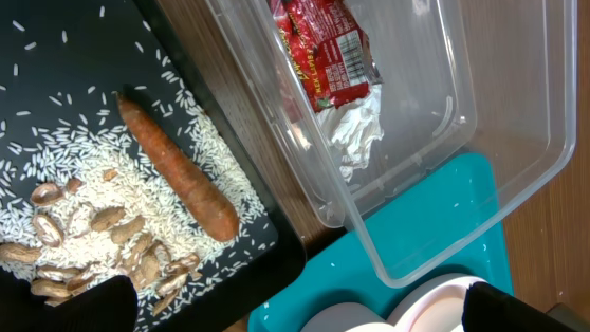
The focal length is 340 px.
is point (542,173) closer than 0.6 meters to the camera Yes
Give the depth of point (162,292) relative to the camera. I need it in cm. I'd estimate 27.6 centimeters.
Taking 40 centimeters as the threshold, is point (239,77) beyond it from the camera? No
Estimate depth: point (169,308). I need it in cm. 28.9 centimeters.
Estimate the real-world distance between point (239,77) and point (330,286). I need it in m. 0.225 meters or so.
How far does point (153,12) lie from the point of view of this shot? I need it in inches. The camera is 8.5 inches from point (153,12).
